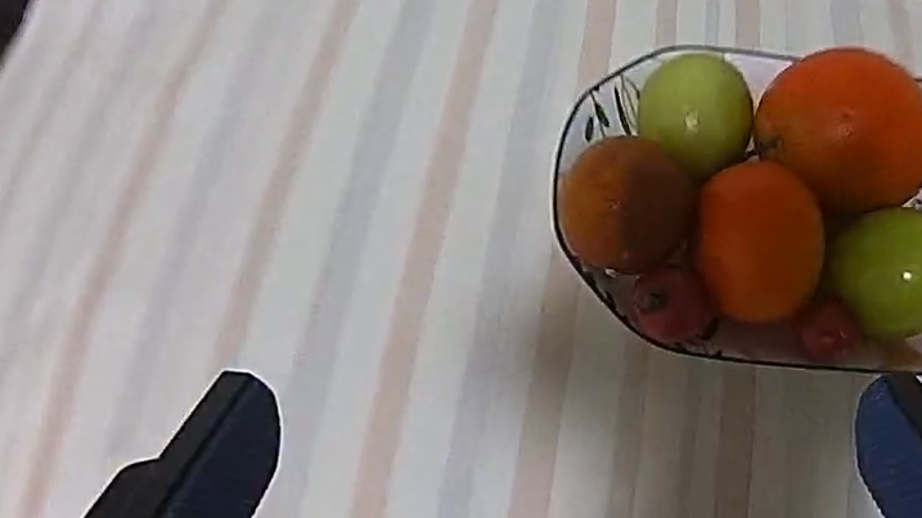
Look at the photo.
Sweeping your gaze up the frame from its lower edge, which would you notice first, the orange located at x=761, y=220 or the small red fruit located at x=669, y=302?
The small red fruit
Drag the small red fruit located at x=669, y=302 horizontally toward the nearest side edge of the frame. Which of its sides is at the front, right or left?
Right
